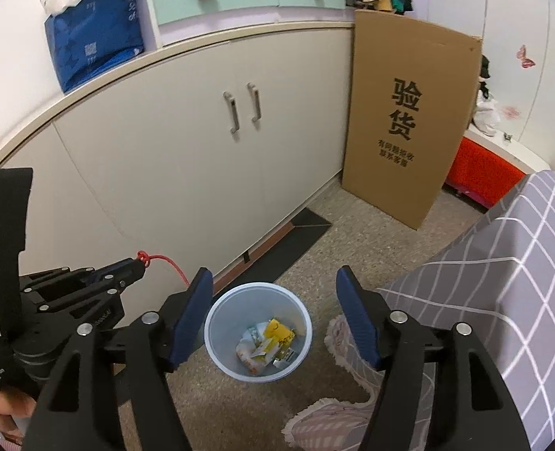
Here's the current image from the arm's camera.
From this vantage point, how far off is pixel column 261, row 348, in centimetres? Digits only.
63.8
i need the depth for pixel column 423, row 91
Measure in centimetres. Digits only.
56.8
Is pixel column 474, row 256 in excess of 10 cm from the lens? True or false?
true
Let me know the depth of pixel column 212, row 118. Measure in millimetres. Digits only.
468
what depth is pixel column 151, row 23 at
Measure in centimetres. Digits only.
31.5
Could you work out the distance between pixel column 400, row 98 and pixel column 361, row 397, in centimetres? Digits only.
97.2
